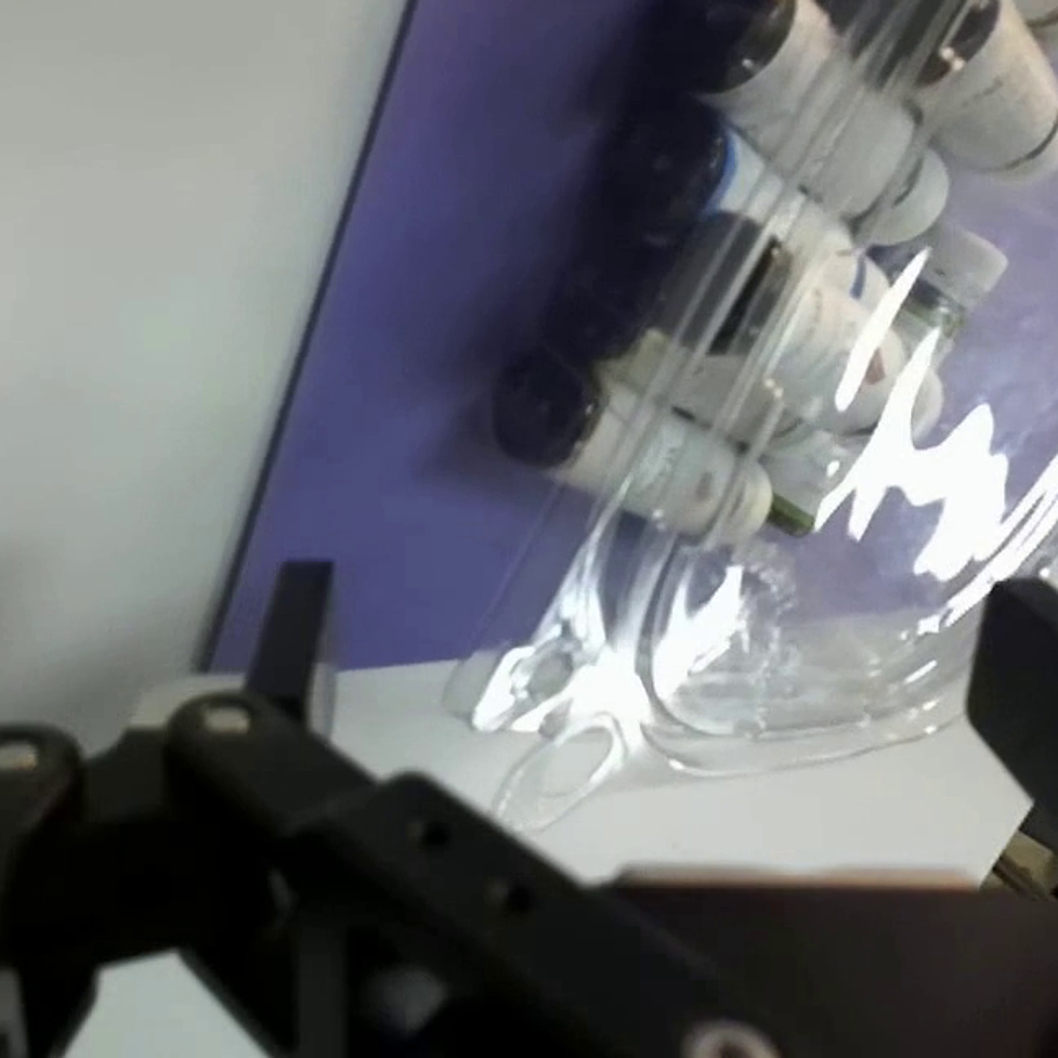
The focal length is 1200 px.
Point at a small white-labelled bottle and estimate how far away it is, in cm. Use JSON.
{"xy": [993, 108], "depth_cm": 22.2}
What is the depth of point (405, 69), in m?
0.19
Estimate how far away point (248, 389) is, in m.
0.21
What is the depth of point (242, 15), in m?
0.17
